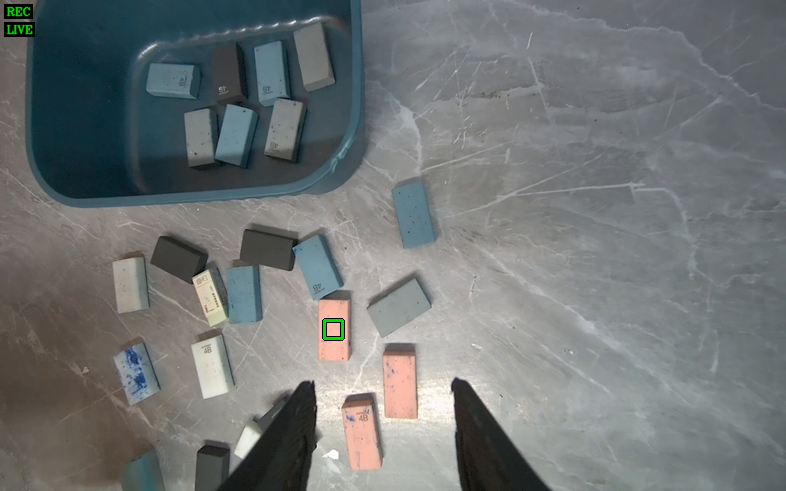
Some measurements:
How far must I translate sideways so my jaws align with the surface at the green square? 4.1 cm left to line up with the surface at the green square.
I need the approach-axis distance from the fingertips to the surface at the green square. Still 10.1 cm.
